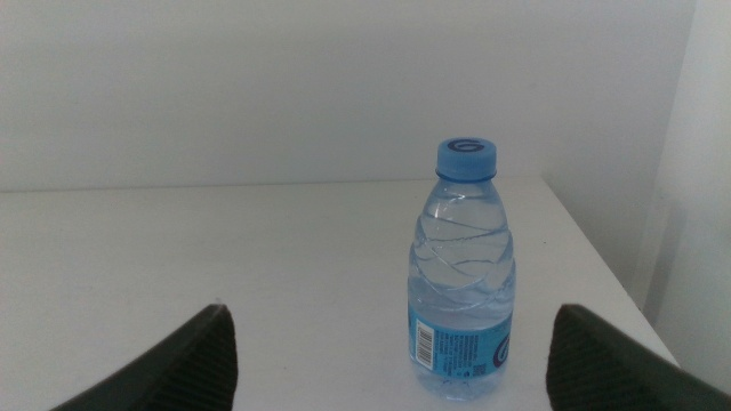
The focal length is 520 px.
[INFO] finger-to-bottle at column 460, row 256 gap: 164 millimeters
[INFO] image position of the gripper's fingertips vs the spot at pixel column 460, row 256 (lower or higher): lower
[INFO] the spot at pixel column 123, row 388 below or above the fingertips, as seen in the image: below
